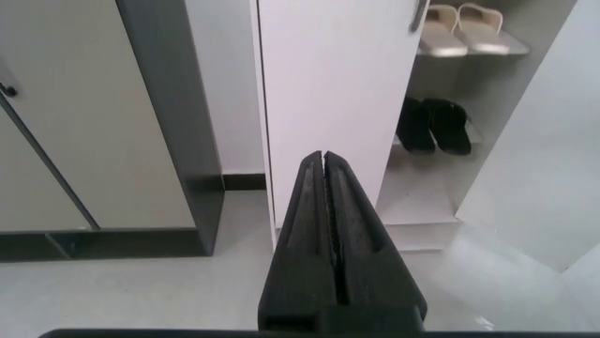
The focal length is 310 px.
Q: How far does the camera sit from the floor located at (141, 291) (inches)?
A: 27.5 inches
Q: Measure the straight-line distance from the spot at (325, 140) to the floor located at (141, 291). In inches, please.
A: 21.7 inches
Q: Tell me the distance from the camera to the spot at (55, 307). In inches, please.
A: 26.5 inches
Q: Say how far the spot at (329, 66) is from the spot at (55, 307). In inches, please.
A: 30.6 inches
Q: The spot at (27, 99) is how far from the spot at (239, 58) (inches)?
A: 15.0 inches
